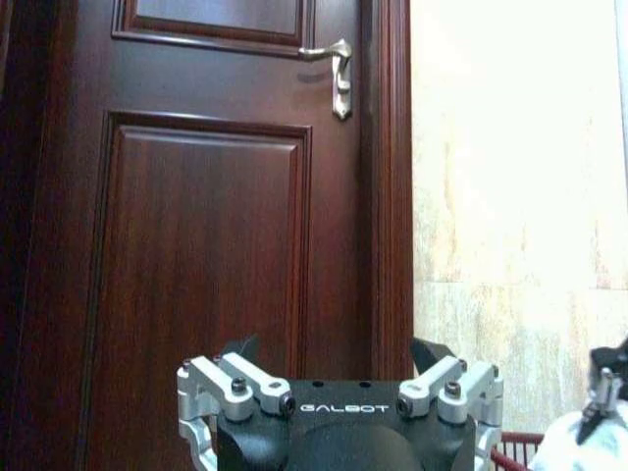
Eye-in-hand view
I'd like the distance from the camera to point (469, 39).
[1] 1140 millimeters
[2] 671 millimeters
[2]
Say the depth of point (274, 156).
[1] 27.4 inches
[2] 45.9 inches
[1]
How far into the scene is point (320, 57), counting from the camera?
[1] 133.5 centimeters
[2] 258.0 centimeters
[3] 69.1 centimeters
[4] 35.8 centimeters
[3]
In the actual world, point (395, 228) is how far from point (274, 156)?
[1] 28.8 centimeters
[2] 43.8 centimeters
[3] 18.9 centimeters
[1]
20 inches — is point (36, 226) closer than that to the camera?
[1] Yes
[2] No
[2]
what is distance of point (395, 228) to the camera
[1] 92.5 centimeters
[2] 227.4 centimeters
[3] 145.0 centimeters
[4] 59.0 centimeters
[4]
